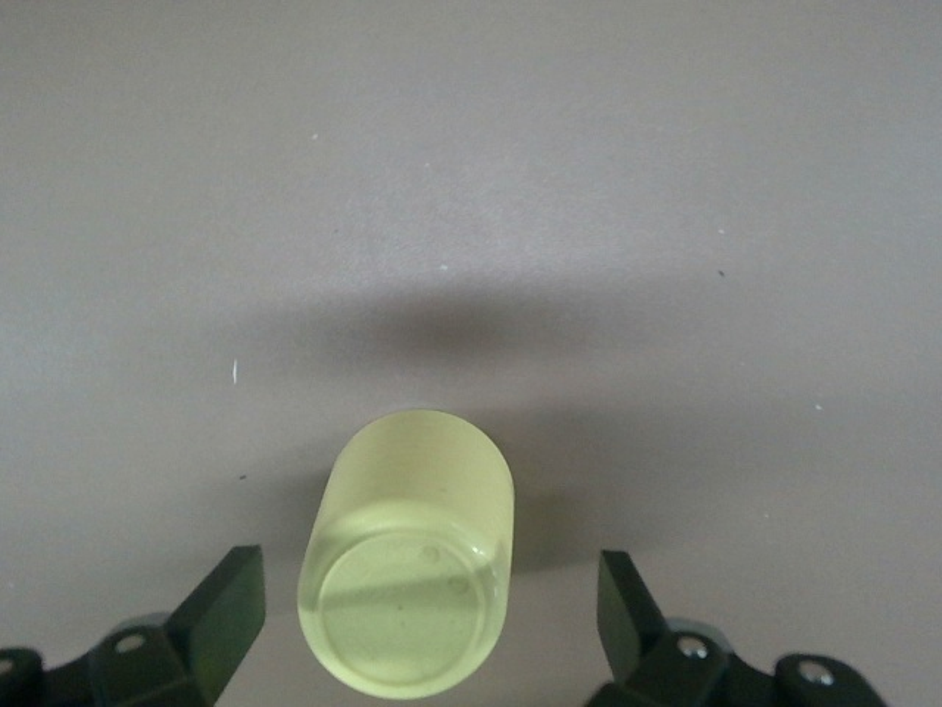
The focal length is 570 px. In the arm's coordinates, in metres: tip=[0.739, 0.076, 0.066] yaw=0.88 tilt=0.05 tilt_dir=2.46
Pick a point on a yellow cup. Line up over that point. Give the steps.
Yellow cup: pixel (412, 560)
Going straight down, the gripper lands at: (437, 563)
Gap right in the picture ≈ -0.004 m
Gap up in the picture ≈ 0.010 m
Picture right, in the arm's axes = (cos(yaw), sin(yaw)) = (cos(0.88), sin(0.88)) = (0.637, 0.771)
Picture up, in the arm's axes = (-sin(yaw), cos(yaw)) = (-0.771, 0.637)
Move = gap right × picture right + gap up × picture up = -0.004 × (0.637, 0.771) + 0.010 × (-0.771, 0.637) = (-0.010, 0.003) m
Target = tip + move = (0.739, 0.076) + (-0.010, 0.003) = (0.729, 0.079) m
Length of the move = √((-0.010)² + 0.003²) = 0.010 m
Lined up before the move (within 0.02 m)? 0.010 < 0.02, so yes
